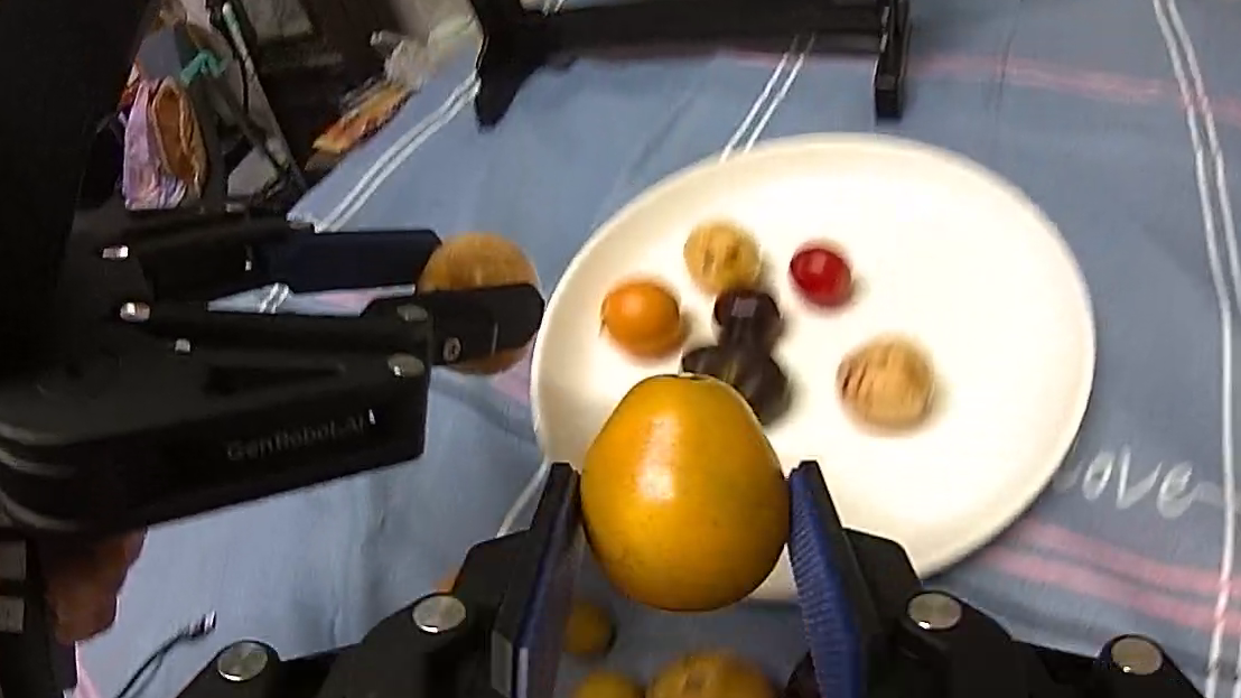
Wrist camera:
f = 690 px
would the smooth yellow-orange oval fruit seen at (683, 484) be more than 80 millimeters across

No

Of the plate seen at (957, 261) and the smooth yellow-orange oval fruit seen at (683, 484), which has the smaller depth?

Going with the smooth yellow-orange oval fruit.

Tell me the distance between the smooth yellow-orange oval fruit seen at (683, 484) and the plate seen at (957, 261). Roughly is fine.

Somewhere around 26 centimeters.

